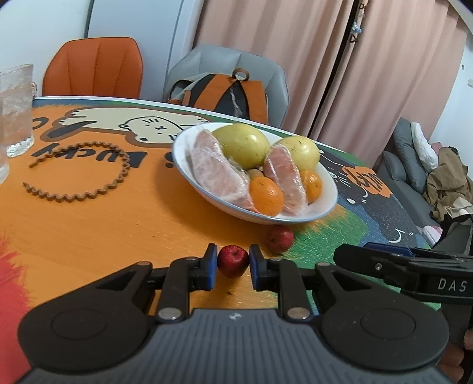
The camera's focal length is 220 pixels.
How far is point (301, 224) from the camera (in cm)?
24.9
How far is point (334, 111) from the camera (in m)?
1.465
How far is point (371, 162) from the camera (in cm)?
180.9
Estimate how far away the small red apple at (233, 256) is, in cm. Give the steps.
Actual span ≈ 2.1 cm
Edges: (233, 245), (233, 278)
Span in the image = 278 - 245 = 33 px
Depth = focal length * actual span / span in the image = 220 * 2.1 / 33 = 14.0 cm
